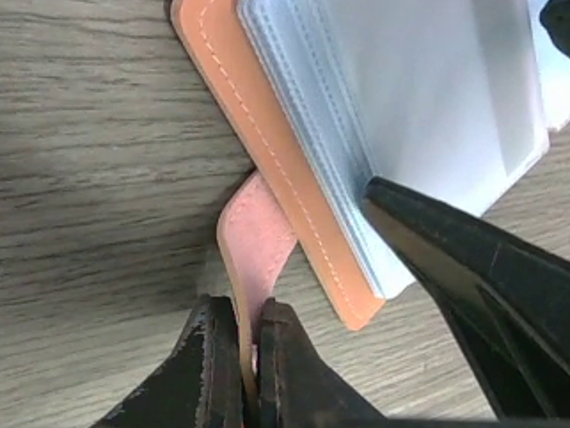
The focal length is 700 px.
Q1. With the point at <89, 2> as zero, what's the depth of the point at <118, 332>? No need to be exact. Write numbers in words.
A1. one inch

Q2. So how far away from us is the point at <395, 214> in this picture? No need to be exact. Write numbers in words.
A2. six inches

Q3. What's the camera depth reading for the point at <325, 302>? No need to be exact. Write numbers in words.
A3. seven inches

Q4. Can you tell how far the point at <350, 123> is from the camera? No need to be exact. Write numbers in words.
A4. six inches

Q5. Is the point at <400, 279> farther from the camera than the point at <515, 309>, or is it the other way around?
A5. the point at <400, 279>

